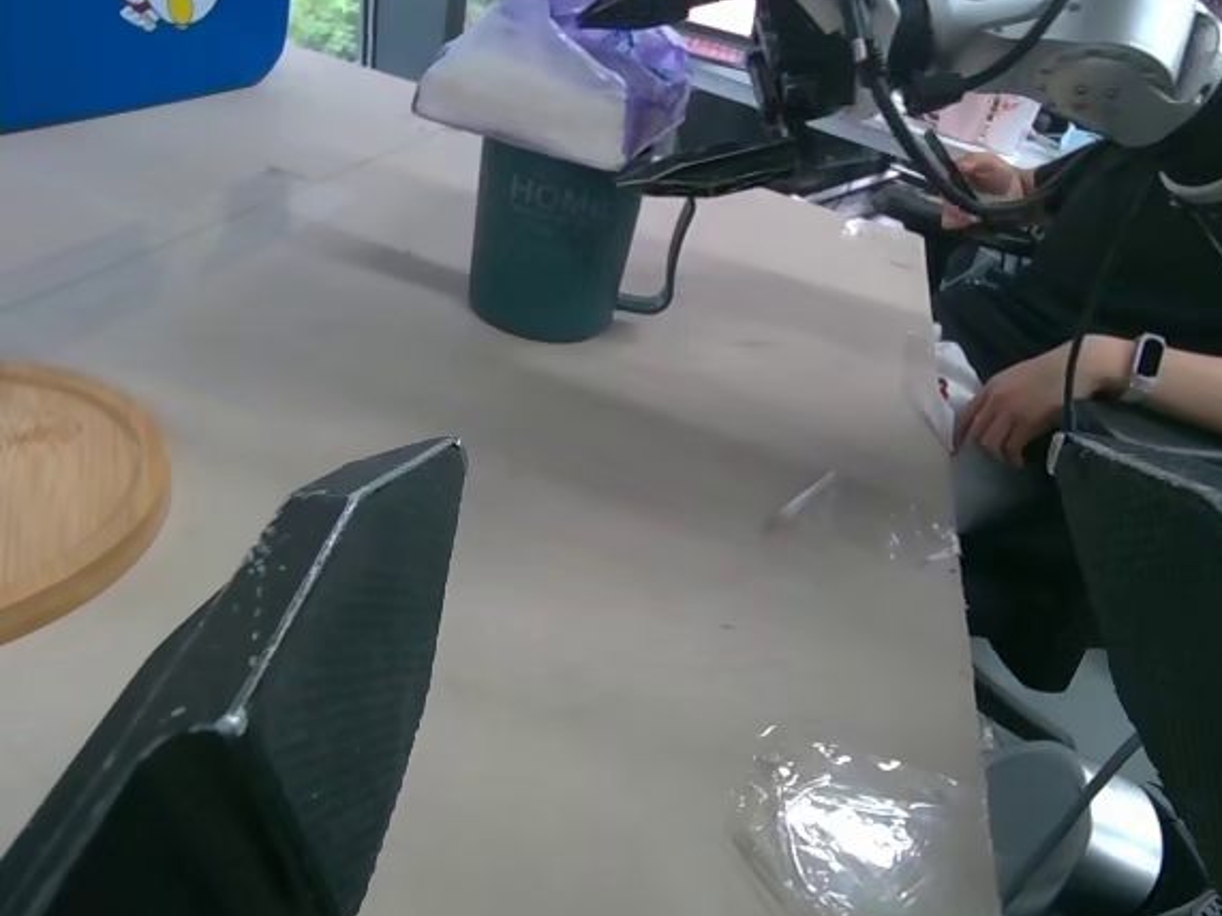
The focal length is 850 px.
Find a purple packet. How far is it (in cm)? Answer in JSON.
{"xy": [559, 73], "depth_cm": 33.7}
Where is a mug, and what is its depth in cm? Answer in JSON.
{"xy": [553, 240], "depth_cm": 37.8}
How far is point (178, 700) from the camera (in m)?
0.057
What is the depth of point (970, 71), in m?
0.329
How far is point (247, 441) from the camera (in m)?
0.293
